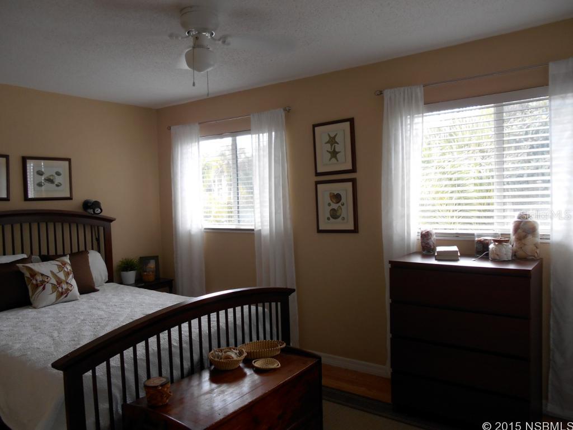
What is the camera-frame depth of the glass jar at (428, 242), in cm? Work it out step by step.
Edges: (427, 229), (428, 254)
Physical size across the line of sight ≈ 17.8 cm
Size in pixels = √((428 - 427)² + (254 - 229)²) = 25 px
Focal length ≈ 430 px
Depth = focal length · physical size / size in pixels = 430 · 17.8 / 25 = 306.2 cm
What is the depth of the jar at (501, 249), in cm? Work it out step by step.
Edges: (488, 249), (512, 249)
Physical size across the line of sight ≈ 14.9 cm
Size in pixels = 512 - 488 = 24 px
Depth = focal length · physical size / size in pixels = 430 · 14.9 / 24 = 267.0 cm
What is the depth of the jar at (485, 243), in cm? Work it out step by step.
Edges: (474, 234), (499, 234)
Physical size across the line of sight ≈ 15.7 cm
Size in pixels = 499 - 474 = 25 px
Depth = focal length · physical size / size in pixels = 430 · 15.7 / 25 = 270.0 cm
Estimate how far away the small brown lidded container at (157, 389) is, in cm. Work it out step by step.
Edges: (157, 376), (157, 406)
Physical size across the line of sight ≈ 13.8 cm
Size in pixels = 406 - 376 = 30 px
Depth = focal length · physical size / size in pixels = 430 · 13.8 / 30 = 197.8 cm
